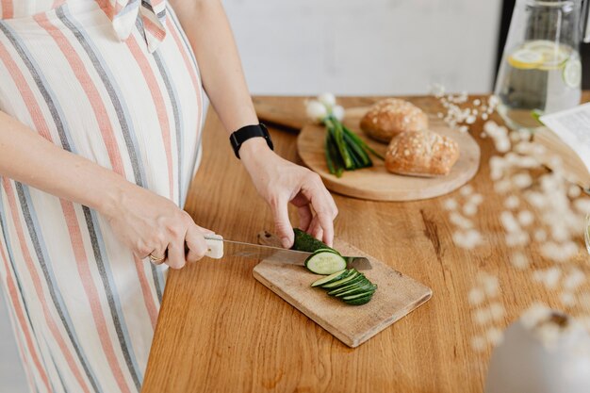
depth to the bread roll located at column 421, row 154 = 1.51 meters.
the surface at column 506, row 176/the surface at column 575, row 305 closer to camera = The surface at column 575, row 305.
the bread roll located at column 421, row 154 ↔ the kitchen knife located at column 267, row 253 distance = 0.28 meters.
estimated depth of the kitchen knife located at column 267, row 253 = 1.38 meters.
the surface at column 57, row 226 camera depth = 1.36 meters.
the black smartwatch located at column 248, row 135 z-depth = 1.47 meters.
